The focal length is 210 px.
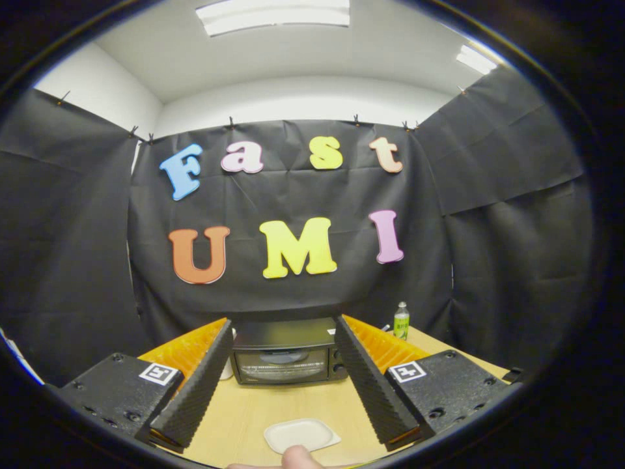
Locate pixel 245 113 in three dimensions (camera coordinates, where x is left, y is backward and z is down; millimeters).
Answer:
(539, -1449, -1217)

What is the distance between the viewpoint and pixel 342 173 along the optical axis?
3.835 feet

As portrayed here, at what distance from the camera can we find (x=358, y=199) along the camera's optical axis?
3.724ft

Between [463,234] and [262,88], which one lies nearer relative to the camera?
[463,234]

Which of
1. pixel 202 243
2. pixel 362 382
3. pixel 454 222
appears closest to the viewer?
pixel 362 382

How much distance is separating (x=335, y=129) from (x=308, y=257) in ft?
3.288

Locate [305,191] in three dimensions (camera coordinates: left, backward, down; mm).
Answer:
(37, -1105, -266)

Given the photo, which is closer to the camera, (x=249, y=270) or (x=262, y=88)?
(x=249, y=270)

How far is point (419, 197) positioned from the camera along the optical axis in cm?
118.7

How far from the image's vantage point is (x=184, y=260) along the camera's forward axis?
0.876 m

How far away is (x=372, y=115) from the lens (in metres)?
1.478

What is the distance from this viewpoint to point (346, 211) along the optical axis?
43.81 inches

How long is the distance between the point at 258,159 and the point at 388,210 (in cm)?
80.0

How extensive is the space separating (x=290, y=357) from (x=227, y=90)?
2501mm

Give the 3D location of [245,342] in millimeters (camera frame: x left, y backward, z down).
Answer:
(179, -496, 354)

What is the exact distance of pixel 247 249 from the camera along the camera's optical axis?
0.963 meters

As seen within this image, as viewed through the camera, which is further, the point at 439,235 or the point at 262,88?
the point at 262,88

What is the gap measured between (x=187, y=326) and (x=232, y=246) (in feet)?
1.742

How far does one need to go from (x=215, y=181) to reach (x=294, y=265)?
0.662 metres

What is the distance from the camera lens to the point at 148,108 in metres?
1.247

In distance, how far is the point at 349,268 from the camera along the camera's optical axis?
101.8 cm

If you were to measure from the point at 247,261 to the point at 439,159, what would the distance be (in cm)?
146.1

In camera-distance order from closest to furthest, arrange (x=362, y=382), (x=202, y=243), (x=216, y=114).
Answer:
(x=362, y=382) → (x=202, y=243) → (x=216, y=114)
